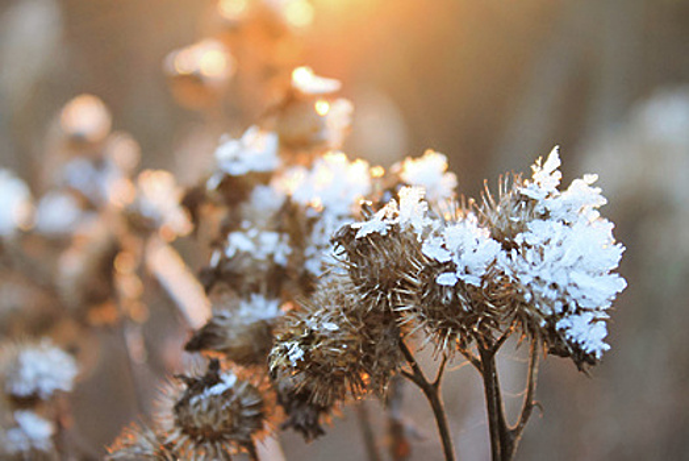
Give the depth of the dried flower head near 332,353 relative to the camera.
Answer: 9 inches
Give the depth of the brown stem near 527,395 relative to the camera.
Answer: 10 inches
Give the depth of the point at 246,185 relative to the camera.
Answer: 12 inches
